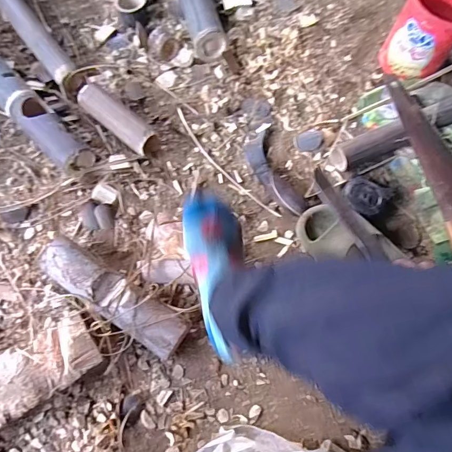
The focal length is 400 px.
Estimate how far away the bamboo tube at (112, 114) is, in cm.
81.5
